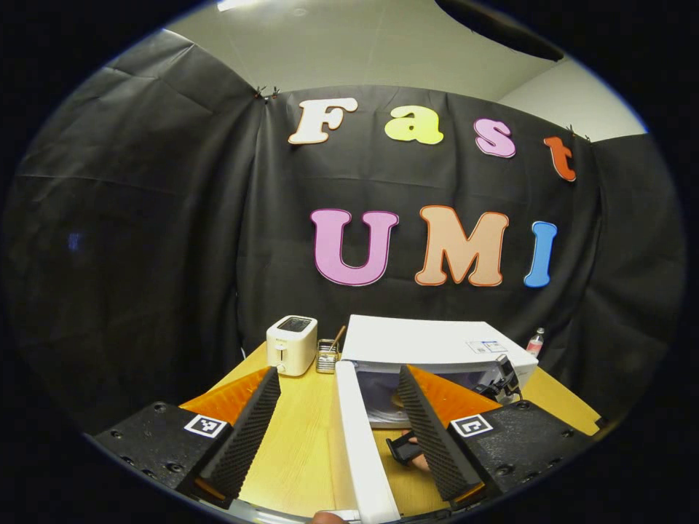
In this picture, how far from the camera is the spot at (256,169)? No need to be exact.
84 cm
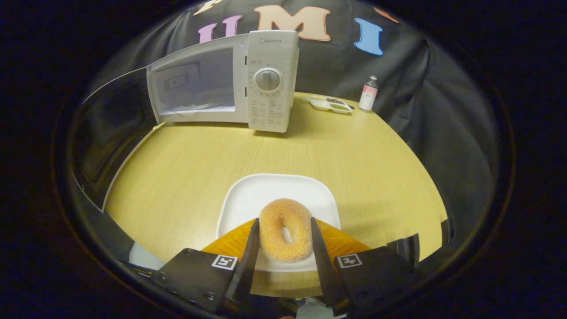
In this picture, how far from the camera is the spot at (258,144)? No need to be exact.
28 cm
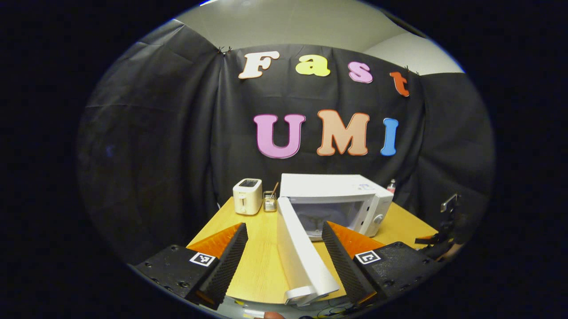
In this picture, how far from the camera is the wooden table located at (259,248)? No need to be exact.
42 cm
